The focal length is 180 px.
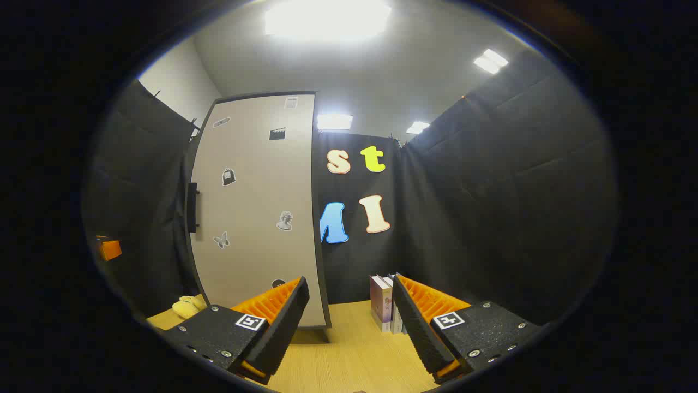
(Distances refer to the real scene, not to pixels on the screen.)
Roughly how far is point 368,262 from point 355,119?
2.851 meters

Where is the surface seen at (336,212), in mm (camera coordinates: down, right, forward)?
(106, -93, 1281)

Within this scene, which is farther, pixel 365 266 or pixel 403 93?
pixel 403 93

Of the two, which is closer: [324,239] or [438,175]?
[438,175]

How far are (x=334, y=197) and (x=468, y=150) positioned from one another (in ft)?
3.271

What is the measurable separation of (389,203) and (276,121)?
3.633 feet

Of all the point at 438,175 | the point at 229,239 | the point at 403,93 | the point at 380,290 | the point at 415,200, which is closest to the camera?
the point at 229,239

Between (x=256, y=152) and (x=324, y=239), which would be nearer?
(x=256, y=152)

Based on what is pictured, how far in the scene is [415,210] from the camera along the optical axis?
107.3 cm

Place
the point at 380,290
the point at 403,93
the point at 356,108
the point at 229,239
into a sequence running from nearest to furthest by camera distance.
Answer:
the point at 229,239, the point at 380,290, the point at 403,93, the point at 356,108

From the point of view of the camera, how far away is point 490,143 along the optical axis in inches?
20.79

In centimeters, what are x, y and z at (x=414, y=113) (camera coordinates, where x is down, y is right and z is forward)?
(-176.3, 117.4, 261.4)

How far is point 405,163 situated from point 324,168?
637 mm

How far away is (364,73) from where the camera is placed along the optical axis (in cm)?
168.8

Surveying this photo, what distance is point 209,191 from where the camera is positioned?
0.387m

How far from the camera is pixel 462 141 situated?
2.278 ft

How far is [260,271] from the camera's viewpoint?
39.3 cm

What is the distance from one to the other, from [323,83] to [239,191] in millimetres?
2371

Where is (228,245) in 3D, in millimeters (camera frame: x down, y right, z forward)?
(141, -331, 380)

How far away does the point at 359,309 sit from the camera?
0.650 metres

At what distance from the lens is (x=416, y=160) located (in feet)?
3.599

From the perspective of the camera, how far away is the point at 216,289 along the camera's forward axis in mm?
347

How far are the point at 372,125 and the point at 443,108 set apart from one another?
1452 mm
